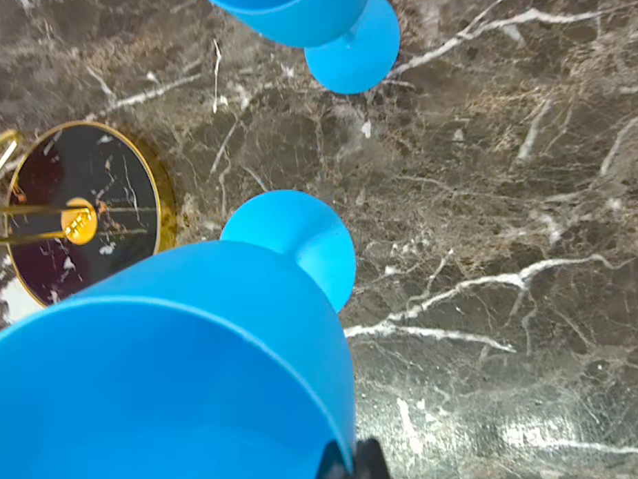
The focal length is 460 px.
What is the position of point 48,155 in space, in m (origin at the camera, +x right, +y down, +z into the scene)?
(-0.229, -0.069, 0.408)

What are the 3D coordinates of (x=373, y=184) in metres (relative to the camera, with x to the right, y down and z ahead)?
(0.043, -0.040, 0.347)

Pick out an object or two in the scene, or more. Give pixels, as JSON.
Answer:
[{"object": "smooth matte blue wine glass", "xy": [134, 431]}]

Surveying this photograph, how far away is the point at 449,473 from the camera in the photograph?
34.5cm

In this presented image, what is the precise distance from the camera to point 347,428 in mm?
90

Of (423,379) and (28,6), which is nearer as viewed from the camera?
(423,379)

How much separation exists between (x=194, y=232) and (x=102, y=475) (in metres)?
0.28

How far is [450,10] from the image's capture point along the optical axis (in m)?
0.32

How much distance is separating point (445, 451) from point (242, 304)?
0.997ft

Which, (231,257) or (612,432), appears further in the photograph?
(612,432)

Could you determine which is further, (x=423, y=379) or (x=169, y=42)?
(x=169, y=42)

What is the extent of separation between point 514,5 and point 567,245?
6.37 inches

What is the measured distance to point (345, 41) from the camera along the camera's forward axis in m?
0.34

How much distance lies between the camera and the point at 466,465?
34.1 cm

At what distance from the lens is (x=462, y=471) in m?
0.34

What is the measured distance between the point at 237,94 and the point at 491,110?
19.9 centimetres

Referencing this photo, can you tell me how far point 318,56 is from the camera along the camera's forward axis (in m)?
0.35

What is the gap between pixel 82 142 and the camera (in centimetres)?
39.6
